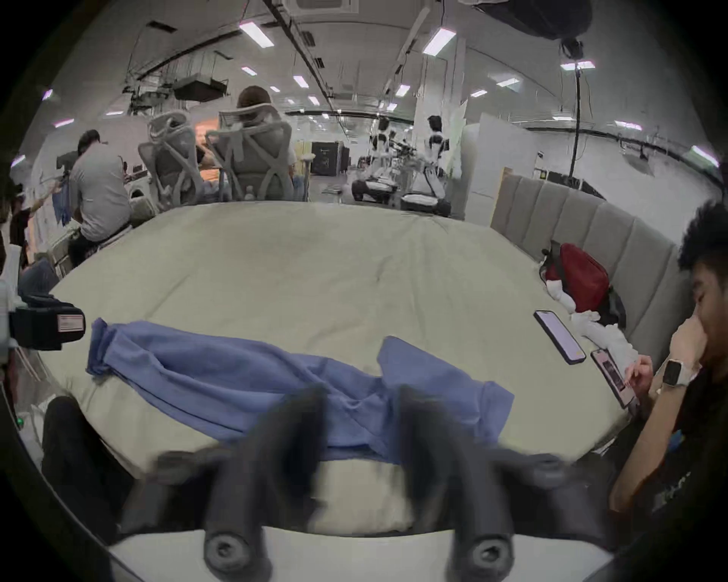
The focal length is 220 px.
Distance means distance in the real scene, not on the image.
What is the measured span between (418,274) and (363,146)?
24.359 ft

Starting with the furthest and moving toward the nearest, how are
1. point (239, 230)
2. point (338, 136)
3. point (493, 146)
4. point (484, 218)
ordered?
1. point (338, 136)
2. point (484, 218)
3. point (493, 146)
4. point (239, 230)

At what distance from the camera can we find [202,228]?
0.635 m

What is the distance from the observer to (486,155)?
2284 millimetres

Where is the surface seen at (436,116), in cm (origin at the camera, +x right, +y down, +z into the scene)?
(96.5, -234.2, 216.4)

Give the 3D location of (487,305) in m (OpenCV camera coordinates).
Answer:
(0.262, 0.031, 0.411)

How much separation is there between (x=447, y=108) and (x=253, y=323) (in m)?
6.414

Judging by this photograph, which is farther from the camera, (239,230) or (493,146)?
(493,146)

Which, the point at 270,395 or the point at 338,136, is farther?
the point at 338,136

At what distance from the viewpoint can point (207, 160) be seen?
3.598 ft

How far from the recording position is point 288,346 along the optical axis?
274 millimetres

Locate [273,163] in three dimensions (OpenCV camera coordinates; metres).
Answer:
(-0.500, -0.708, 0.989)

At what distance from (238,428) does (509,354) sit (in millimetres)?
380

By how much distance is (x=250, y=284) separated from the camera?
383 millimetres

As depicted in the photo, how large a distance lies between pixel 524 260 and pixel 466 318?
58.2cm

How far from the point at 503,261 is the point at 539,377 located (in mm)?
505

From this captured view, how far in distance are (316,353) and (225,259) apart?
0.369 m

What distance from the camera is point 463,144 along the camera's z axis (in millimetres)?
2710

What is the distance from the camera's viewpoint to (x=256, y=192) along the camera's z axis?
1086mm

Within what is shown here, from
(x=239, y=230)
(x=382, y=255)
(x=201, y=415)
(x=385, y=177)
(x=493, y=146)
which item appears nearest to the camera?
(x=201, y=415)

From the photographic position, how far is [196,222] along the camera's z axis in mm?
698

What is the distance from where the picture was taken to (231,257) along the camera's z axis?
0.467m

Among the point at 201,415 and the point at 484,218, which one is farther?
the point at 484,218
